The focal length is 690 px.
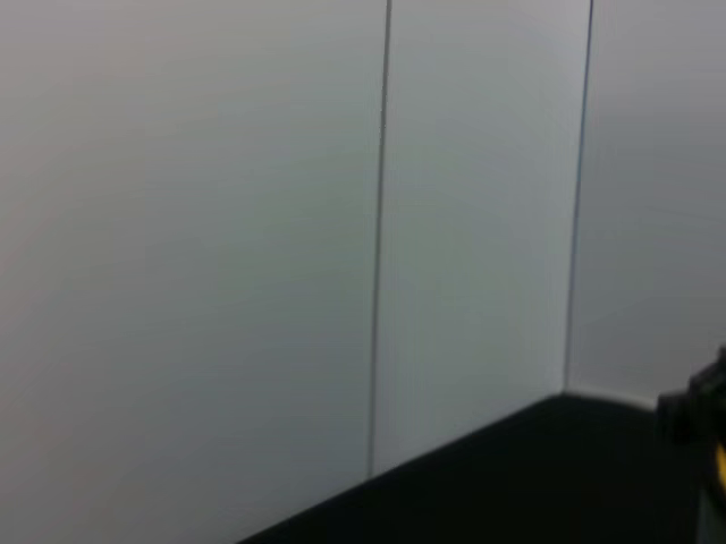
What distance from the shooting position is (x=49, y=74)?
0.340m

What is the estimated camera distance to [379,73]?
537 millimetres

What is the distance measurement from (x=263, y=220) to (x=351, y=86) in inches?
5.22

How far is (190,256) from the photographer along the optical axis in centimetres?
40.8

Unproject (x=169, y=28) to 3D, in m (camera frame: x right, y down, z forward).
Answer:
(-0.104, -0.139, 0.391)

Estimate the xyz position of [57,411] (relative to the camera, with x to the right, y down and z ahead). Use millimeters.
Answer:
(-152, 70, 356)

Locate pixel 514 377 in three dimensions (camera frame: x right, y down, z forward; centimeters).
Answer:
(16.4, 10.6, 71.3)

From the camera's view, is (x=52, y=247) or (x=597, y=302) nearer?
(x=52, y=247)

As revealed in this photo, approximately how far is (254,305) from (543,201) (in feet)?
1.487

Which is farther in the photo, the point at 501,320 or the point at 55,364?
the point at 501,320

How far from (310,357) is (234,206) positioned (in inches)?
4.79

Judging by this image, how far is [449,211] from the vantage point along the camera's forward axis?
0.611m

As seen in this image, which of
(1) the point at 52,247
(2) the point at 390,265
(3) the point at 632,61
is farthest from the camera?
(3) the point at 632,61

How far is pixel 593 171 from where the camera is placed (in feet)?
2.834

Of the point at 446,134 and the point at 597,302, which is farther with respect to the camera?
the point at 597,302

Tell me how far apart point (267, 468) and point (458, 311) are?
0.799ft

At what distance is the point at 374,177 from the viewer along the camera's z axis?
524mm

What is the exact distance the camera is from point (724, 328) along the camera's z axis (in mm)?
786

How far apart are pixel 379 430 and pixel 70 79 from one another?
33.1 cm

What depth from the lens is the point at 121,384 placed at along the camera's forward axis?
0.381 m

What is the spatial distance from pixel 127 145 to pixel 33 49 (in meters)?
0.065

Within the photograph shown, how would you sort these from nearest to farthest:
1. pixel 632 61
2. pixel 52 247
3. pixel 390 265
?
pixel 52 247, pixel 390 265, pixel 632 61

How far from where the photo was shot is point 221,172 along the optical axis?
421 mm
